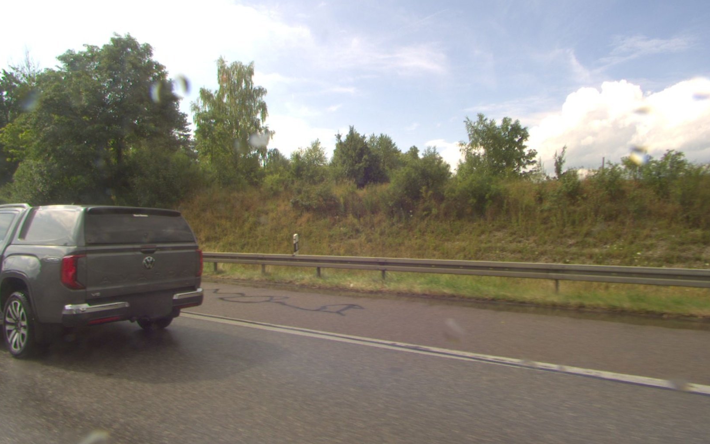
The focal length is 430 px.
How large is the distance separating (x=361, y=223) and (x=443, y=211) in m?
3.74

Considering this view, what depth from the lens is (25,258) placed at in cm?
520

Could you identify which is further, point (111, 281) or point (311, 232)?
point (311, 232)

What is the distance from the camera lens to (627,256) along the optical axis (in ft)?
42.2

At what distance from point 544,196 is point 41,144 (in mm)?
30458

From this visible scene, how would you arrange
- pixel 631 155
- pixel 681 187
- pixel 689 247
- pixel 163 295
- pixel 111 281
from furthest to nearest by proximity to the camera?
pixel 631 155, pixel 681 187, pixel 689 247, pixel 163 295, pixel 111 281

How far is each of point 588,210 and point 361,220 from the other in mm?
9221

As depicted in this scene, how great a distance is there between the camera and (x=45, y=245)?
198 inches

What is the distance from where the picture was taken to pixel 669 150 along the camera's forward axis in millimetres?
15630

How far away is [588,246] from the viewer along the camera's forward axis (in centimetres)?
1397

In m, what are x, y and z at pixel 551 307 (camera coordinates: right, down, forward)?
(3.71, 1.55, 7.94)

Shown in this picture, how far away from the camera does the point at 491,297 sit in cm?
863

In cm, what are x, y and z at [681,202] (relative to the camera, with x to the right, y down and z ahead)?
(1047, -58, 1348)

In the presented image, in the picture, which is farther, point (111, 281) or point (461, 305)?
point (461, 305)

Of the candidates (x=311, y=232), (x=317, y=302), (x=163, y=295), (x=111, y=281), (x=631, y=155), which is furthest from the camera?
(x=311, y=232)

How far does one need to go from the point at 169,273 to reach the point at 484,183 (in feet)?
47.4

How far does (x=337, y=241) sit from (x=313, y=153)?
89.3 ft

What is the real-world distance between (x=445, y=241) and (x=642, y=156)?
8086mm

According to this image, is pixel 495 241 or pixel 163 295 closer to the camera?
pixel 163 295

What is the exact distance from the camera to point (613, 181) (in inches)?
607

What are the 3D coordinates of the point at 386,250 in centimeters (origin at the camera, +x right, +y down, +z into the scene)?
(127, 108, 1695)

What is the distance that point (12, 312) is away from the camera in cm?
520

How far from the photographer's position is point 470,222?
56.1 ft
